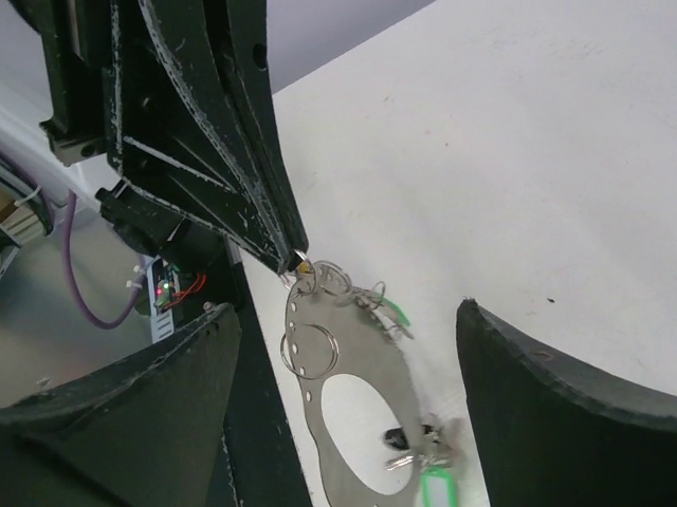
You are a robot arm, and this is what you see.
<question>What's the depth to the spot at pixel [498, 376] in inches? No need to be exact. Format: JSON</question>
<answer>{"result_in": 4}</answer>
<question>does the spot at pixel [4, 271] sit closer to the lens than the spot at pixel [426, 123] does
Format: JSON</question>
<answer>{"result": false}</answer>
<question>Which lies at a shorter distance from the camera: the spot at pixel [377, 67] or the spot at pixel [225, 157]? Format: JSON</question>
<answer>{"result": "spot at pixel [225, 157]"}</answer>
<question>please estimate depth for the spot at pixel [415, 374]
(in inches) No need to be exact. Format: JSON</question>
<answer>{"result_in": 15}</answer>
